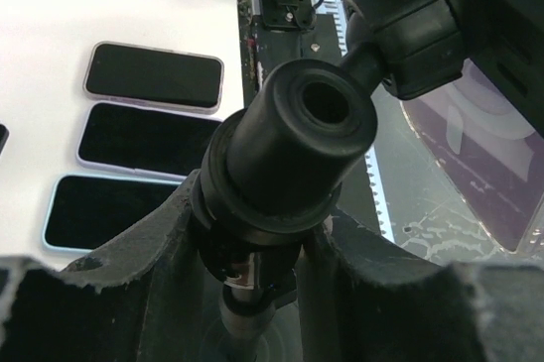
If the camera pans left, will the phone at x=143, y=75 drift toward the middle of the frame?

yes

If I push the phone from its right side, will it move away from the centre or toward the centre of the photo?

away from the centre

